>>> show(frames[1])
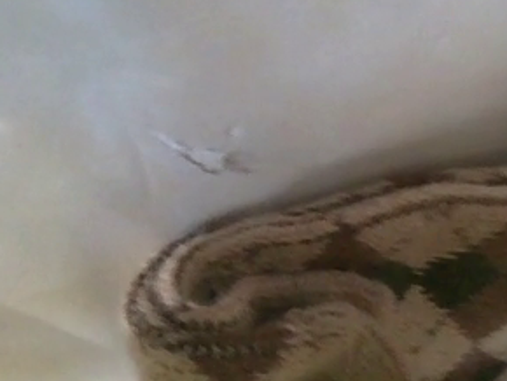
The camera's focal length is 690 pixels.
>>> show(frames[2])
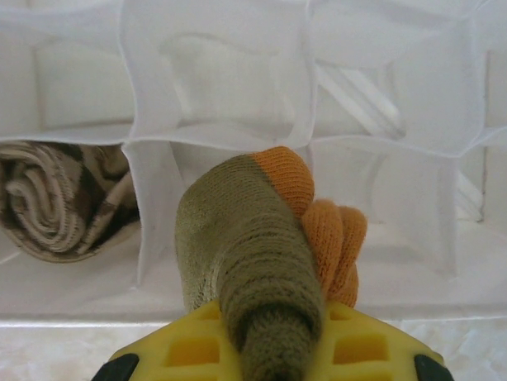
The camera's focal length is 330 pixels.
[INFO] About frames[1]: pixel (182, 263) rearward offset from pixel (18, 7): 1.0 in.
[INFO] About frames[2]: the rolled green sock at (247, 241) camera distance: 3.5 in.
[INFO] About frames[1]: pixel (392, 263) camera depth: 3.6 in.
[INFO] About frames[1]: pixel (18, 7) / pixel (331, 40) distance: 1.2 in.
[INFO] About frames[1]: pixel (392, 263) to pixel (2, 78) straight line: 2.1 in.
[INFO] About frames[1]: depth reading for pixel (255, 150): 3.1 in.
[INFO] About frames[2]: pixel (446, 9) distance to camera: 5.8 in.
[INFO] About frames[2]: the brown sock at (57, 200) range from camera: 5.5 in.
